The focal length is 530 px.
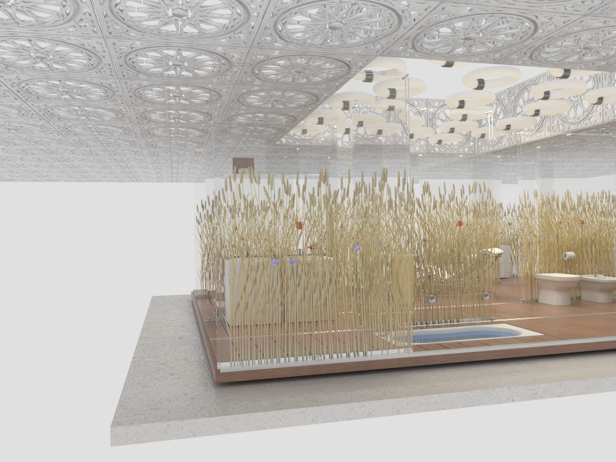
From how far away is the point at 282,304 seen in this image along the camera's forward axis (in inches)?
183

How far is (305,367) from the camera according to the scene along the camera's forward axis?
4.73m

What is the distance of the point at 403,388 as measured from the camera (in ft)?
14.6

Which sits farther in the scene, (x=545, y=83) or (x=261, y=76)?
(x=545, y=83)

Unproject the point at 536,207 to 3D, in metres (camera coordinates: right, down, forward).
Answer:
(3.51, -0.36, 8.19)

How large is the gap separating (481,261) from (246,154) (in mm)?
3460

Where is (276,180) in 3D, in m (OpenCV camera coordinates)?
(-0.27, -0.44, 4.64)

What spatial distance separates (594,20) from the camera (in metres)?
4.24

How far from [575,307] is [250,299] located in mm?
5232

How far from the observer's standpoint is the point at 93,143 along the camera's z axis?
9.72 m

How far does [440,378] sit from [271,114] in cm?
276

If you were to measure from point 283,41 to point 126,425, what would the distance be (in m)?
3.29

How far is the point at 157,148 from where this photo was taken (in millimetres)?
10354

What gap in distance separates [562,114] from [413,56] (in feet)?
18.7

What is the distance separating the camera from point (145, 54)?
4.90m

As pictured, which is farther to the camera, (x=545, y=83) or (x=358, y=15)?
(x=545, y=83)

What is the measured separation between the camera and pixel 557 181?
828 cm

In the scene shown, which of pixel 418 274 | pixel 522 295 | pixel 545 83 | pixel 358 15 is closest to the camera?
pixel 358 15

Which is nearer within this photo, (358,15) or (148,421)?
(148,421)

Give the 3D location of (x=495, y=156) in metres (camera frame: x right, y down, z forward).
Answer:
(3.81, -1.52, 10.84)

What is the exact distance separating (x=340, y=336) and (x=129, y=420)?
190cm

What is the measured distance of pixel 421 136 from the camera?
635cm

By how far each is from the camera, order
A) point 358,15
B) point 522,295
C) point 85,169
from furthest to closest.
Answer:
1. point 85,169
2. point 522,295
3. point 358,15
